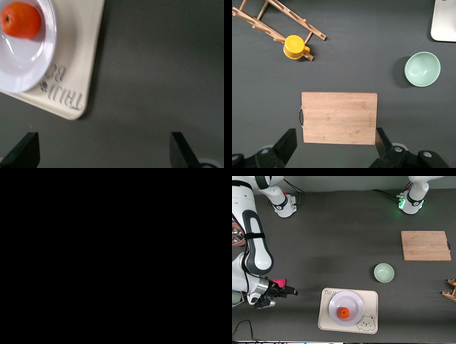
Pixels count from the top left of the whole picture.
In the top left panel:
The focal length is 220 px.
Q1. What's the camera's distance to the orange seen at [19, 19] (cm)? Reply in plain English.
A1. The distance from the camera to the orange seen at [19, 19] is 40 cm.

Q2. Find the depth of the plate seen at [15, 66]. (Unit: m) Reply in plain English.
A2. The plate seen at [15, 66] lies at roughly 0.47 m from the camera.

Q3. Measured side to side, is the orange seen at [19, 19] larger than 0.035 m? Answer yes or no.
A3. Yes

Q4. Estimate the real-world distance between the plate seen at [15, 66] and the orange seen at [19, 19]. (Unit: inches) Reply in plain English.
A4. The actual distance between the plate seen at [15, 66] and the orange seen at [19, 19] is close to 5 in.

